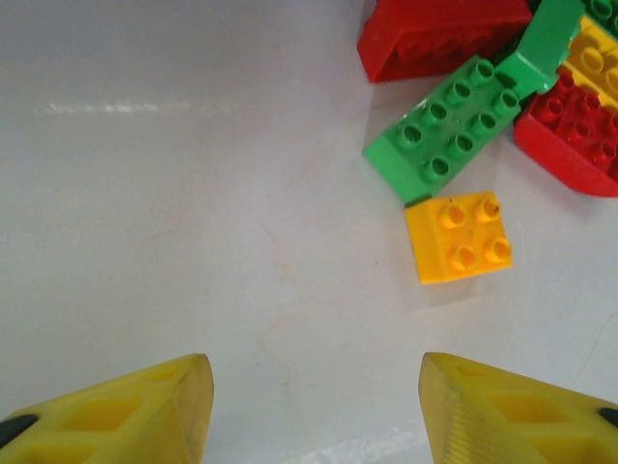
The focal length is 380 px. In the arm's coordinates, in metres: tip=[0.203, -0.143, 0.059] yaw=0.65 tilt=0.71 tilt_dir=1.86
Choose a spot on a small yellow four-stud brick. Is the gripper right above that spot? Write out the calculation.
Small yellow four-stud brick: pixel (459, 237)
Going straight down, the gripper lands at: (278, 354)
Error right in the picture: about 0.064 m
Error up in the picture: about 0.042 m
Picture right, in the arm's axes = (cos(yaw), sin(yaw)) = (cos(0.65), sin(0.65)) = (0.796, 0.605)
Picture up, in the arm's axes = (-sin(yaw), cos(yaw)) = (-0.605, 0.796)
Move = error right * picture right + error up * picture up = 0.064 * (0.796, 0.605) + 0.042 * (-0.605, 0.796) = (0.026, 0.072) m
Target = tip + move = (0.203, -0.143) + (0.026, 0.072) = (0.229, -0.071) m
Distance to move = sqrt(0.026^2 + 0.072^2) = 0.077 m
Lined up (within 0.02 m)? 0.077 >= 0.02, so no
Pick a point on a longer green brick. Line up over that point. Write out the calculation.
Longer green brick: pixel (454, 130)
Going straight down, the gripper lands at: (278, 354)
Error right in the picture: about 0.066 m
Error up in the picture: about 0.085 m
Picture right, in the arm's axes = (cos(yaw), sin(yaw)) = (cos(0.65), sin(0.65)) = (0.796, 0.605)
Picture up, in the arm's axes = (-sin(yaw), cos(yaw)) = (-0.605, 0.796)
Move = error right * picture right + error up * picture up = 0.066 * (0.796, 0.605) + 0.085 * (-0.605, 0.796) = (0.001, 0.108) m
Target = tip + move = (0.203, -0.143) + (0.001, 0.108) = (0.204, -0.035) m
Distance to move = sqrt(0.001^2 + 0.108^2) = 0.108 m
Lined up before the move (within 0.02 m)? 0.108 >= 0.02, so no
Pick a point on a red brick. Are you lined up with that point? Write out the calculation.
Red brick: pixel (435, 33)
Going straight down, the gripper lands at: (278, 354)
Error right in the picture: about 0.053 m
Error up in the picture: about 0.119 m
Picture right, in the arm's axes = (cos(yaw), sin(yaw)) = (cos(0.65), sin(0.65)) = (0.796, 0.605)
Picture up, in the arm's axes = (-sin(yaw), cos(yaw)) = (-0.605, 0.796)
Move = error right * picture right + error up * picture up = 0.053 * (0.796, 0.605) + 0.119 * (-0.605, 0.796) = (-0.030, 0.127) m
Target = tip + move = (0.203, -0.143) + (-0.030, 0.127) = (0.173, -0.016) m
Distance to move = sqrt((-0.030)^2 + 0.127^2) = 0.130 m
Lined up (within 0.02 m)? 0.130 >= 0.02, so no
